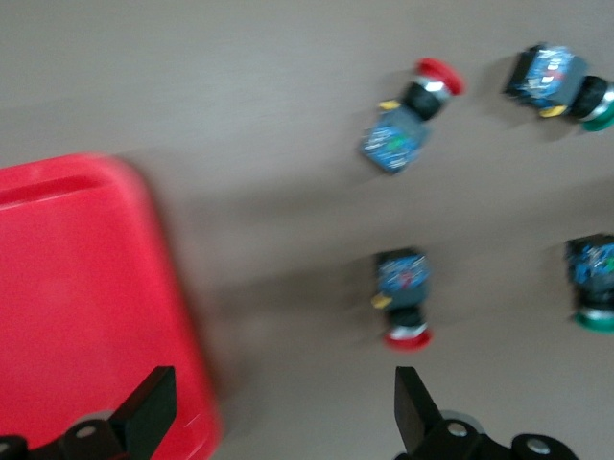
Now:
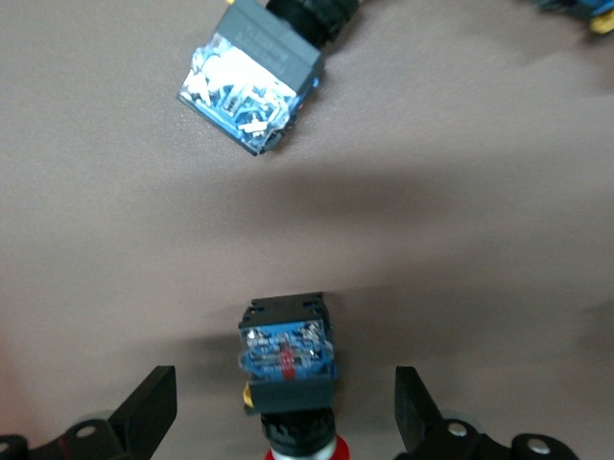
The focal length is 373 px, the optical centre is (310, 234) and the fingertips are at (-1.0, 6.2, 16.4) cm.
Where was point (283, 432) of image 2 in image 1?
[400, 318]
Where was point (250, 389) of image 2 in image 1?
[383, 296]
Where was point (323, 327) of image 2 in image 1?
[423, 260]
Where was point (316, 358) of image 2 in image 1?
[418, 278]
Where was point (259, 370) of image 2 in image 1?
[389, 286]
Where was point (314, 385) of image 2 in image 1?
[417, 292]
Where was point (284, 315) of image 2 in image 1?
[405, 255]
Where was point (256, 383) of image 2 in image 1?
[387, 293]
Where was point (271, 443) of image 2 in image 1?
[392, 325]
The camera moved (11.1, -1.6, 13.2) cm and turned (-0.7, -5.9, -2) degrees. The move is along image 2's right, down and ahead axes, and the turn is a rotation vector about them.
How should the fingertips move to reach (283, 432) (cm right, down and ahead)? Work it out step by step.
In image 1: (400, 318)
Lens distortion: small
With the camera's turn undone = (400, 318) rotated by (0.7, 5.9, 2) degrees = (438, 320)
Parallax in x = 438 - 283 = 155 px
Pixels from centre = 438 - 310 = 128 px
Depth = (focal length * move right - pixels from centre * move ahead) / parallax = (373 * 11.1 - 128 * 13.2) / 155 = (4140.3 - 1689.6) / 155 = 2450.7 / 155 = 15.8 cm
Right of the camera = (x - centre x) * depth / focal length = (283 - 310) * 15.8 / 373 = -1.1 cm
Down from the camera = (y - centre y) * depth / focal length = (432 - 234) * 15.8 / 373 = 8.4 cm
Offset = (right, down, depth) - fingertips = (-1.1, 8.4, 15.8) - (-1.0, 6.2, 16.4) = (-0.1, 2.2, -0.6) cm
Is that point where the fingertips would close? no
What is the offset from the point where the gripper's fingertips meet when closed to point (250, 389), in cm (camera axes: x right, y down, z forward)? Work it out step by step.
In image 1: (383, 296)
Lens distortion: small
With the camera's turn undone = (383, 296) rotated by (0.7, 5.9, 2) degrees = (421, 296)
Parallax in x = 421 - 250 = 171 px
Pixels from centre = 421 - 310 = 111 px
Depth = (focal length * move right - pixels from centre * move ahead) / parallax = (373 * 11.1 - 111 * 13.2) / 171 = (4140.3 - 1465.2) / 171 = 2675.1 / 171 = 15.6 cm
Right of the camera = (x - centre x) * depth / focal length = (250 - 310) * 15.6 / 373 = -2.5 cm
Down from the camera = (y - centre y) * depth / focal length = (389 - 234) * 15.6 / 373 = 6.5 cm
Offset = (right, down, depth) - fingertips = (-2.5, 6.5, 15.6) - (-1.0, 6.2, 16.4) = (-1.5, 0.3, -0.8) cm
Is that point where the fingertips would close? yes
